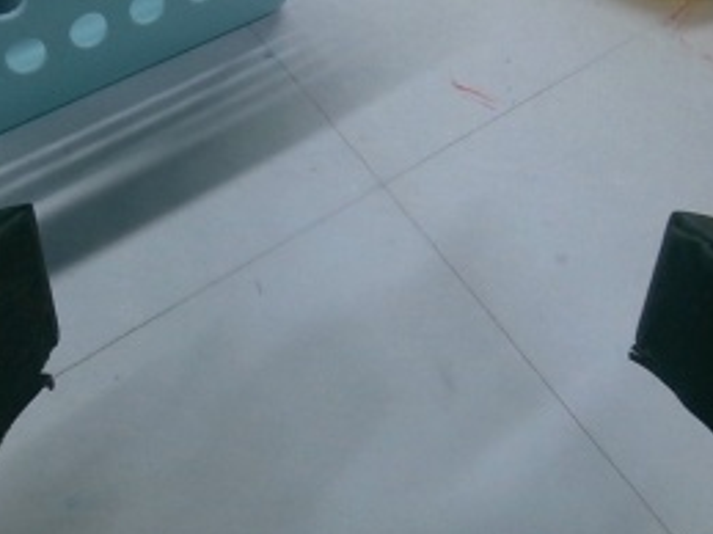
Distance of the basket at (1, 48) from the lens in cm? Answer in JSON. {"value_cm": 12.0}
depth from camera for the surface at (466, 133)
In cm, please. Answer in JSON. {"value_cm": 16.7}
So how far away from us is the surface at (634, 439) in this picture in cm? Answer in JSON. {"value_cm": 13.8}
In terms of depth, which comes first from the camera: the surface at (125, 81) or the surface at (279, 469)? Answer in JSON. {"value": "surface at (279, 469)"}
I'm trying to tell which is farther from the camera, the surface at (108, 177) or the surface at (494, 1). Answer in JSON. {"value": "surface at (494, 1)"}
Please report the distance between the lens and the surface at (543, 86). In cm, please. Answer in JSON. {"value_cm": 17.8}
